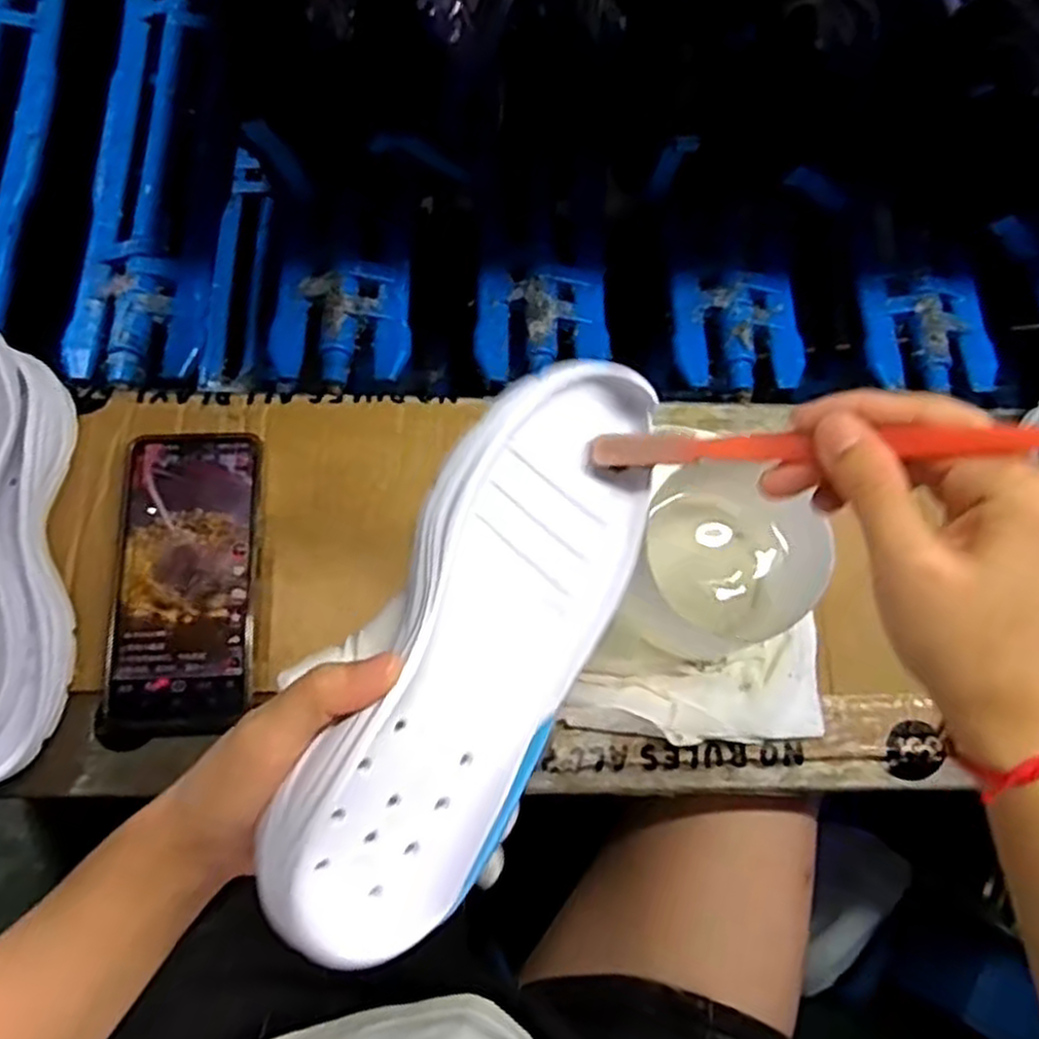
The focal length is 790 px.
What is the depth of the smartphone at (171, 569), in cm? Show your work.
Opposite edges: (188, 434), (173, 735)
Actual size across the line of sight ~ 16.8 cm
Apparent size = sqrt((188 - 173)**2 + (735 - 434)**2) = 301 px
Depth = focal length * actual size / apparent size = 790 * 16.8 / 301 = 44.1 cm
